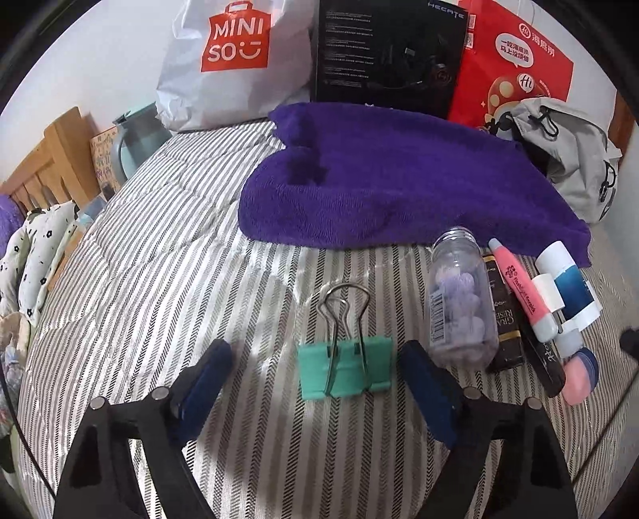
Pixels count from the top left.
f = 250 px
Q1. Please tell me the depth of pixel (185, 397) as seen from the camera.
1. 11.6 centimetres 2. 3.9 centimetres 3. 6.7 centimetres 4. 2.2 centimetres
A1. 3

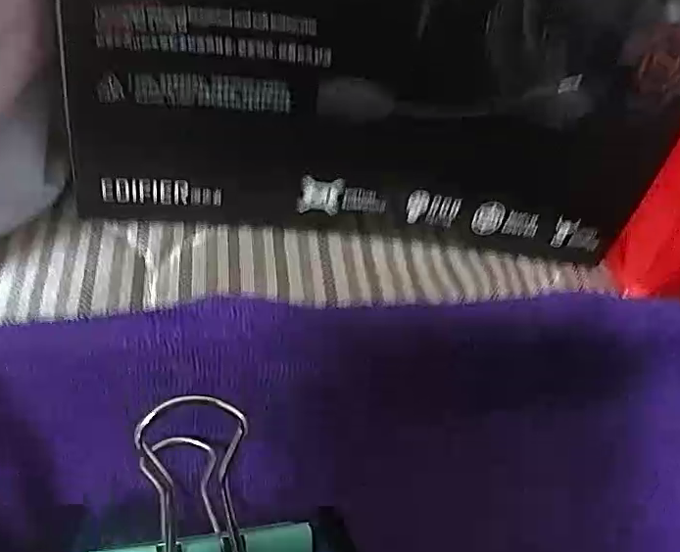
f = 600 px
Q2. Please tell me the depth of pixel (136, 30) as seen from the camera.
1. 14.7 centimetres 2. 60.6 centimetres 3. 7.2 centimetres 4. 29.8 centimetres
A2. 1

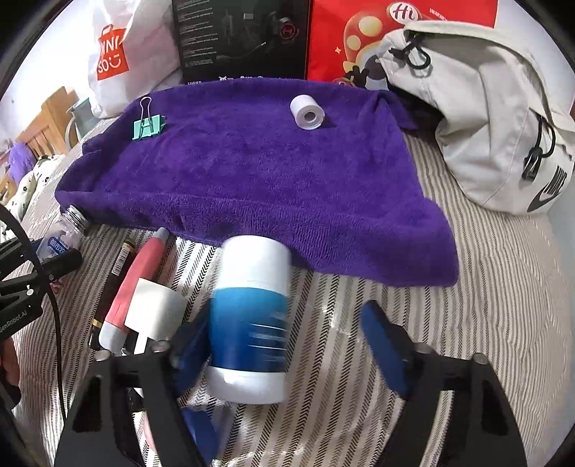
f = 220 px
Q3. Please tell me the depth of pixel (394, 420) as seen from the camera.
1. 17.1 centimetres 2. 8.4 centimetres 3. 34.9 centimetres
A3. 2

